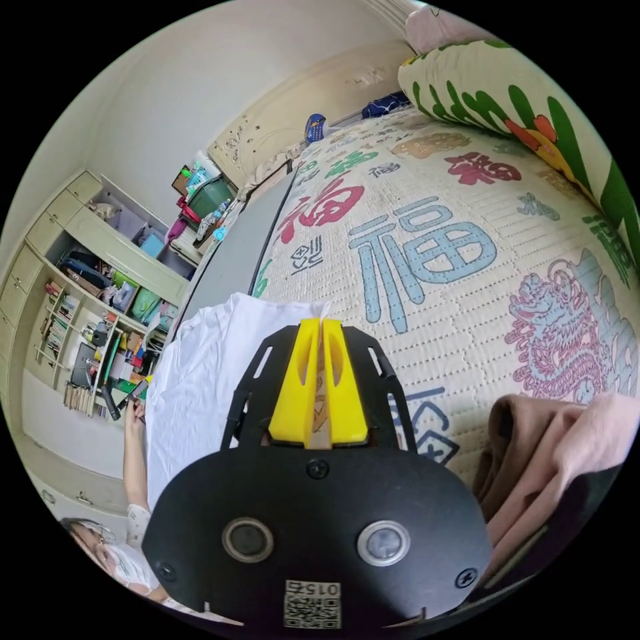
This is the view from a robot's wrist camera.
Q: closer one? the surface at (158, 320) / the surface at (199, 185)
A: the surface at (199, 185)
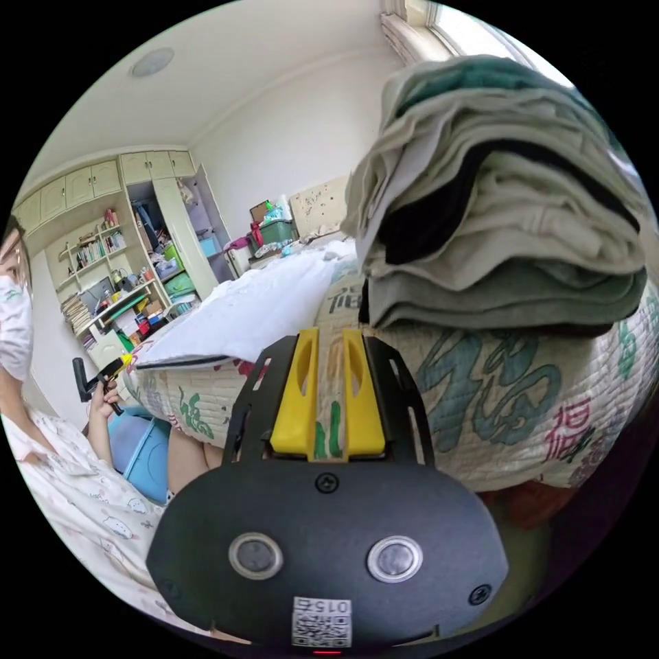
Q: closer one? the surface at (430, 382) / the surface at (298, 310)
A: the surface at (430, 382)
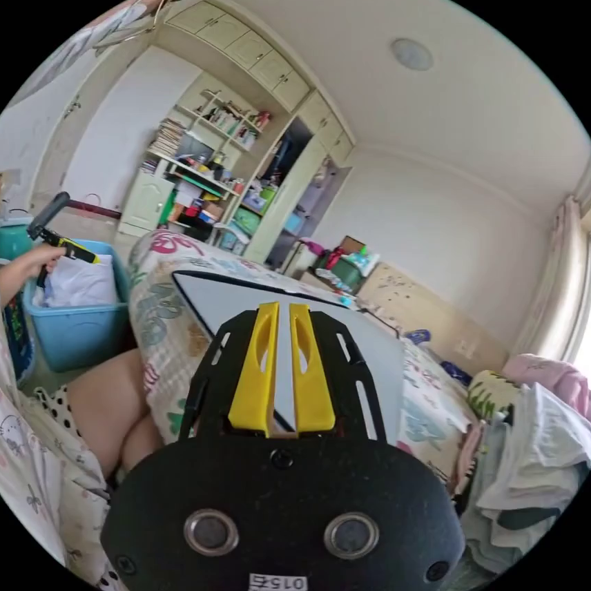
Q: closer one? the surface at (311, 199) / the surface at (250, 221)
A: the surface at (250, 221)
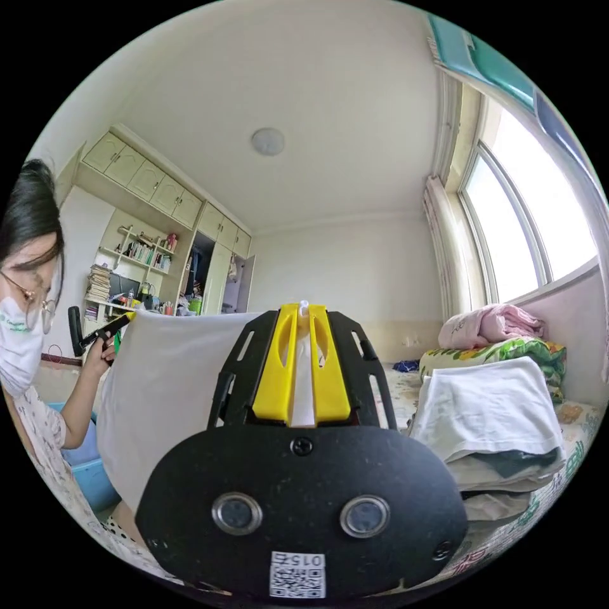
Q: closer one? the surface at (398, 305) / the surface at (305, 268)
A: the surface at (398, 305)
